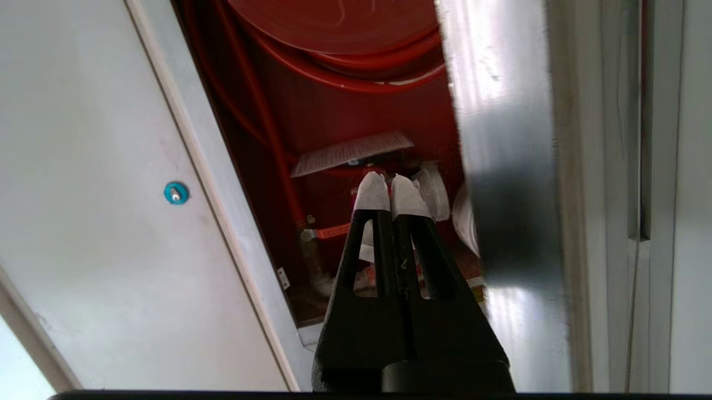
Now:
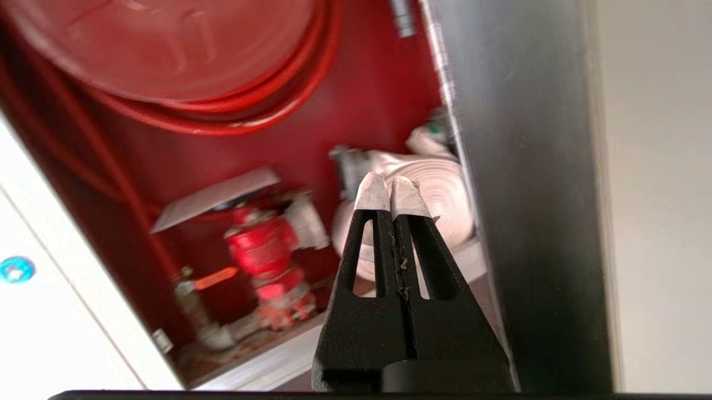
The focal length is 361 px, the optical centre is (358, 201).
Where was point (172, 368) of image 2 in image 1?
[288, 304]
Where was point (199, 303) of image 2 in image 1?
[317, 251]
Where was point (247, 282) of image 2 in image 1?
hidden
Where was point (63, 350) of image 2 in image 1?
[201, 268]
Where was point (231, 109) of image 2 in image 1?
[378, 65]
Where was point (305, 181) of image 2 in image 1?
[436, 150]
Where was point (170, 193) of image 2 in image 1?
[306, 143]
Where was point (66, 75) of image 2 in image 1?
[238, 22]
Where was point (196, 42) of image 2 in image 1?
out of view
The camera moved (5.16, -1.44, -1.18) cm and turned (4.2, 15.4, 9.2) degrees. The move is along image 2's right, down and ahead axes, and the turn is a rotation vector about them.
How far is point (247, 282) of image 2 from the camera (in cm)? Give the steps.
Match in image 1: hidden, so can't triangulate
Depth: about 69.7 cm
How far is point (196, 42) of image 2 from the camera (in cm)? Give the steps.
Match in image 1: out of view, so can't triangulate
Depth: about 48.1 cm
